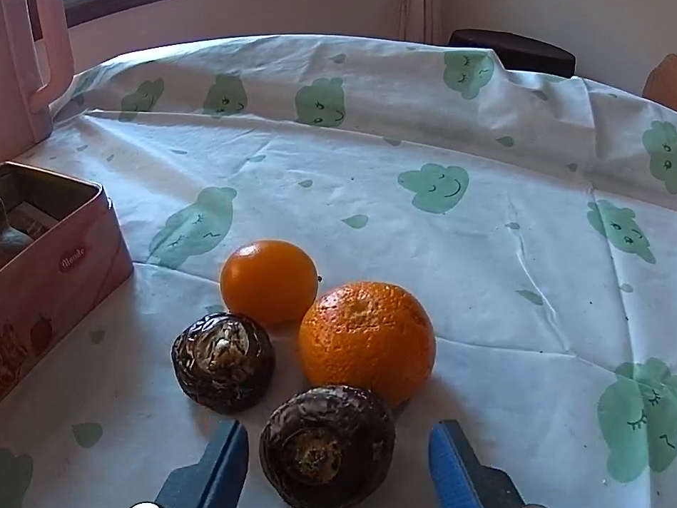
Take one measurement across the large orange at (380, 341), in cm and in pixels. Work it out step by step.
True size: about 4.5 cm
Endpoints: (302, 319), (434, 357)
Size in pixels = sqrt((434 - 302)^2 + (357 - 319)^2) = 137 px
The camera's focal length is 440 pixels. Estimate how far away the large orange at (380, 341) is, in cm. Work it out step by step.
Distance from the camera = focal length * true size / size in pixels = 440 * 4.5 / 137 = 14.5 cm
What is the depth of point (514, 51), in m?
1.476
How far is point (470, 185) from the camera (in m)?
0.263
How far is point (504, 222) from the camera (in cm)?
23.2
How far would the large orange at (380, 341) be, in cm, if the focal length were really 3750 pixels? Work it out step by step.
Distance from the camera = focal length * true size / size in pixels = 3750 * 4.5 / 137 = 123.2 cm
